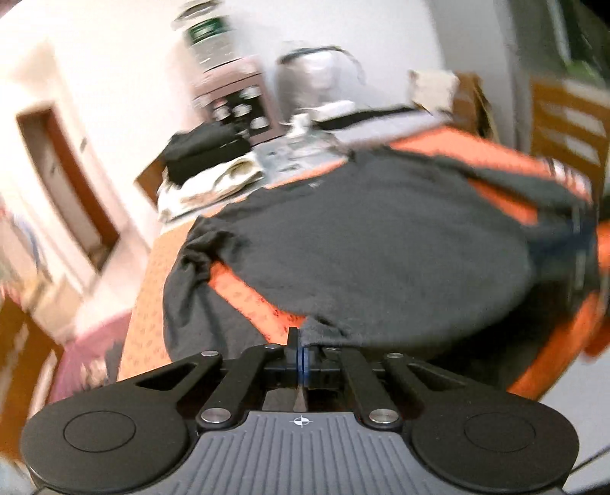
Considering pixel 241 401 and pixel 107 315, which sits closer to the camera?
pixel 241 401

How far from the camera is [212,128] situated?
0.694m

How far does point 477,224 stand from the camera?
31.7 cm

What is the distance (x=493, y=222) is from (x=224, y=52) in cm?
108.9

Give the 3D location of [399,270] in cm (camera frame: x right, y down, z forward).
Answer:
(10.7, 0.5, 29.9)

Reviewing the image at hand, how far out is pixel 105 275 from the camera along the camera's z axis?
7.986ft

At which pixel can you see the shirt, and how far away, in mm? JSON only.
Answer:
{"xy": [381, 244], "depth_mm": 344}

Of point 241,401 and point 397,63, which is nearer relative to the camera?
point 241,401

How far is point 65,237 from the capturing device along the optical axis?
2050mm

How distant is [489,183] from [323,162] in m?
0.397

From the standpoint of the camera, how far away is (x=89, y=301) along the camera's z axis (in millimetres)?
2147

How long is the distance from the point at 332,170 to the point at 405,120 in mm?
282

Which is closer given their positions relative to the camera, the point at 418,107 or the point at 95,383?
the point at 95,383

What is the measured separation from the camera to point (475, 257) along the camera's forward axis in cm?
27.7

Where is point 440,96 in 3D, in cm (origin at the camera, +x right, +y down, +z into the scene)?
(64.9, -79.3, 104.6)

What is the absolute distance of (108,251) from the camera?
2940 millimetres

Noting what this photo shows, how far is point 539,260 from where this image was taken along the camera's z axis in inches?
8.85
